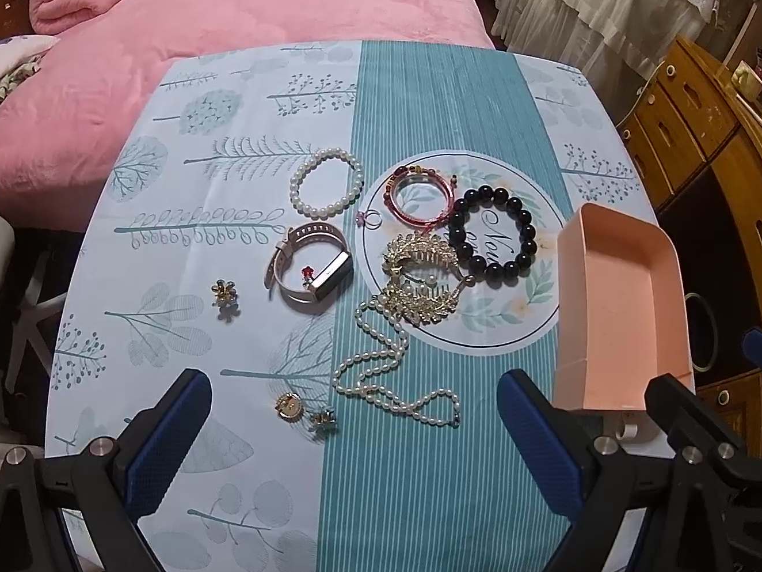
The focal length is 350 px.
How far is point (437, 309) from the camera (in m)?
0.274
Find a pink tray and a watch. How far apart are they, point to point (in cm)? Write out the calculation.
Pink tray: pixel (621, 294), depth ≈ 27.4 cm
Watch: pixel (321, 284), depth ≈ 26.4 cm
Offset in the image plane ≈ 28.6 cm
Depth offset = 27.4 − 26.4 = 1.0 cm
Straight-line distance = √(offset in the image plane² + depth offset²) = √(28.6² + 1.0²) = 28.6 cm
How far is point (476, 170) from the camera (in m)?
0.336
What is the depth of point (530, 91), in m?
0.400
